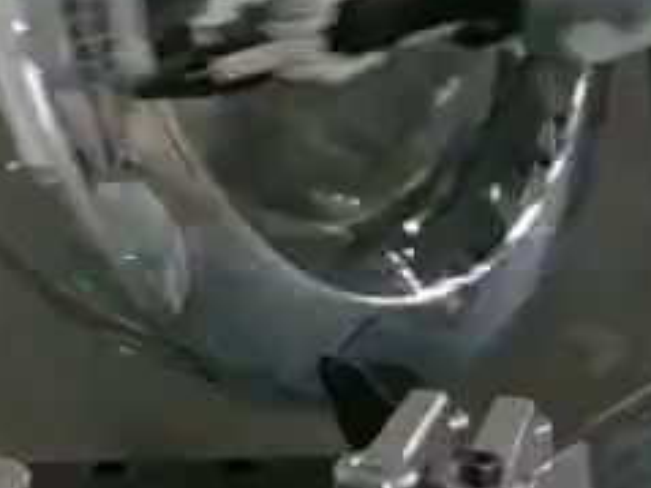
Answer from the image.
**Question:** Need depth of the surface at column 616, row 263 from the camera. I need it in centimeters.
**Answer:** About 82.7 cm

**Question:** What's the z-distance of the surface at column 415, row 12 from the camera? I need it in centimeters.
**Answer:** About 45.0 cm

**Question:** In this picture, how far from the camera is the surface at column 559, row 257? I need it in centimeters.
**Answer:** About 78.7 cm

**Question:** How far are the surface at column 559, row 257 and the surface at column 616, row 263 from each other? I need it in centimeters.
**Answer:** About 6.7 cm

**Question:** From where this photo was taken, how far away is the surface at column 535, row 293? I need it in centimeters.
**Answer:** About 78.0 cm

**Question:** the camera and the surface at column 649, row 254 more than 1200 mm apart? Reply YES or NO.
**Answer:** NO

